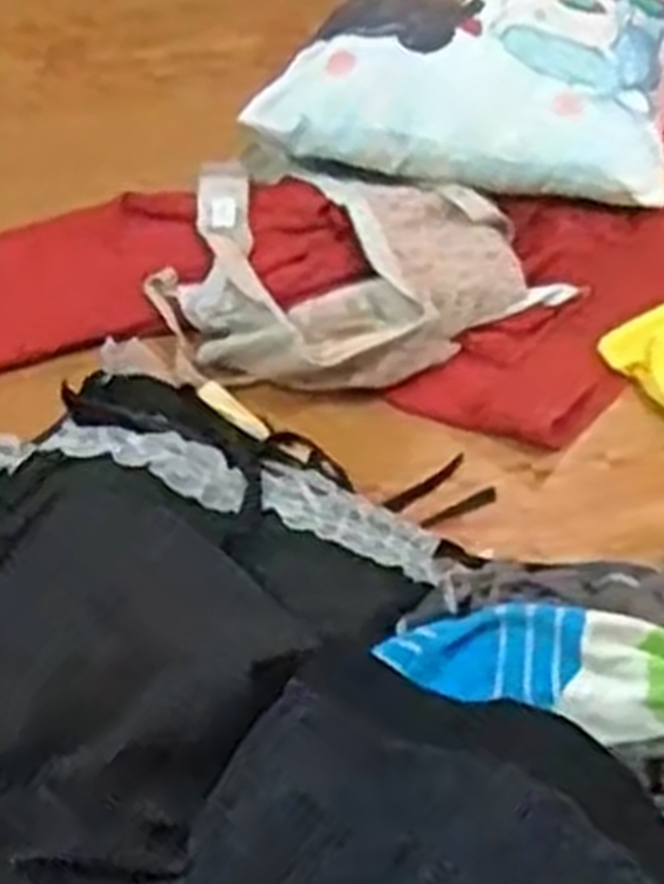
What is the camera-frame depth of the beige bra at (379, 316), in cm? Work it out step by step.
Edges: (195, 213), (579, 295)
True size across the line of sight ≈ 27.7 cm
Apparent size = √((579 − 195)² + (295 − 213)²) = 393 px
Focal length ≈ 1330 px
Distance from the camera = focal length × true size / apparent size = 1330 × 27.7 / 393 = 93.7 cm
